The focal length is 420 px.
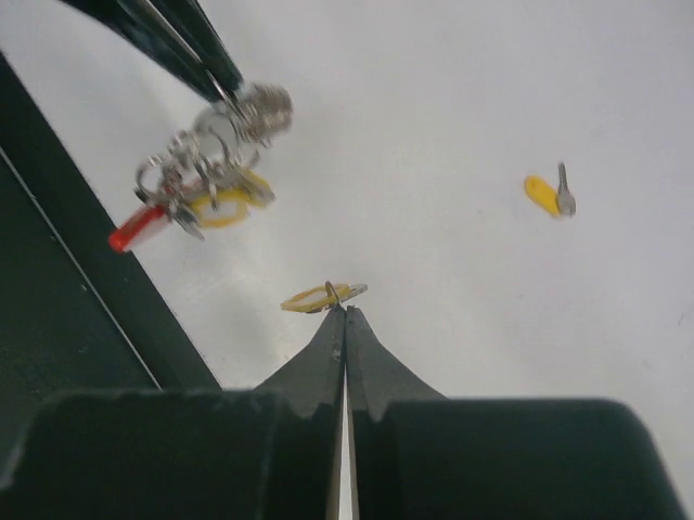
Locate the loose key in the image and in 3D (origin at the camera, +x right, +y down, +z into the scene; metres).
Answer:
(549, 194), at (0.196, -0.070, 0.410)

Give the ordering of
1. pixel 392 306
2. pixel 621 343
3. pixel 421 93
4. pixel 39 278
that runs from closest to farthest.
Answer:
pixel 39 278 → pixel 392 306 → pixel 421 93 → pixel 621 343

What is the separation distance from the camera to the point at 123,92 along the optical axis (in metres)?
0.314

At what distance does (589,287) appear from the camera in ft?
1.355

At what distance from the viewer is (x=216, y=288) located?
31.8cm

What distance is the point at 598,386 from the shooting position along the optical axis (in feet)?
1.321

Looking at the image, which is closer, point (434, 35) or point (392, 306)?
point (392, 306)

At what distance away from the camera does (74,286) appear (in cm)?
29.0

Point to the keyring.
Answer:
[206,180]

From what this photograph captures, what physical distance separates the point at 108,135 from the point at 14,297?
0.423 ft

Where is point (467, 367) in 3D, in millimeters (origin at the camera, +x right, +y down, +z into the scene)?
(104, 89, 367)

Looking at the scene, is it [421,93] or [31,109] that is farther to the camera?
[421,93]

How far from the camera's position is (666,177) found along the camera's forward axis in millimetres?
458

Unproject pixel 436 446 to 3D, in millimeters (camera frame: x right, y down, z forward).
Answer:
(6, 13, 31)

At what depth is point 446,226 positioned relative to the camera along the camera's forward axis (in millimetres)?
377

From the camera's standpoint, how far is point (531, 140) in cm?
41.3

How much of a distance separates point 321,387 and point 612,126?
19.42 inches

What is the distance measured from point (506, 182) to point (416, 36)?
0.525ft

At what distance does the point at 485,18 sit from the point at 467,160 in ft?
0.494

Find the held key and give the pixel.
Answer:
(322, 297)
